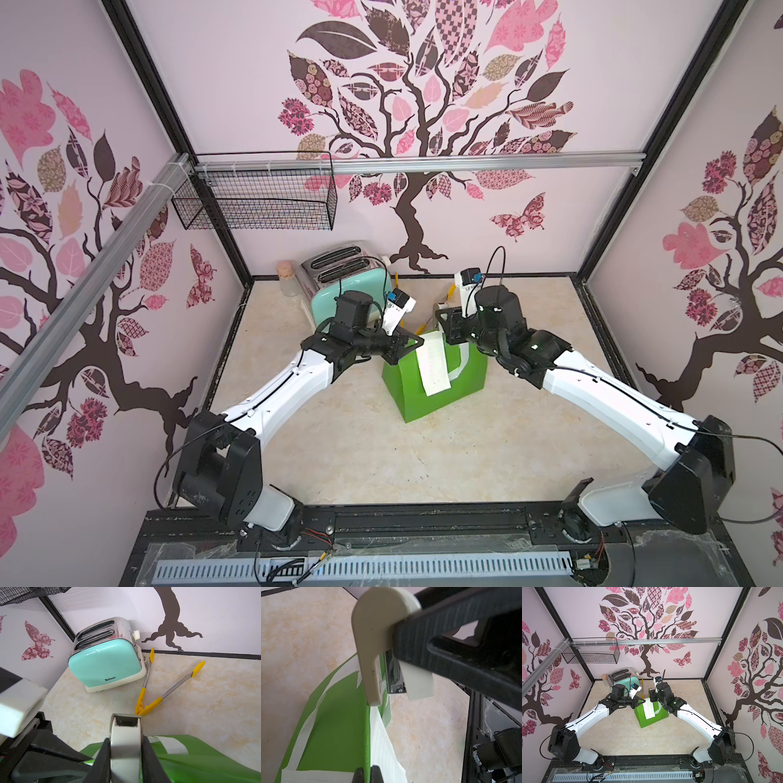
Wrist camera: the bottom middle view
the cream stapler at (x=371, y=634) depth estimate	77 millimetres
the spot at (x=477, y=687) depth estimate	82 millimetres
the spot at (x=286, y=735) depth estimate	258 millimetres
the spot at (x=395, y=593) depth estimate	68 millimetres
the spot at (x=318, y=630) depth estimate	438 millimetres
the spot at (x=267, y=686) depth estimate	282 millimetres
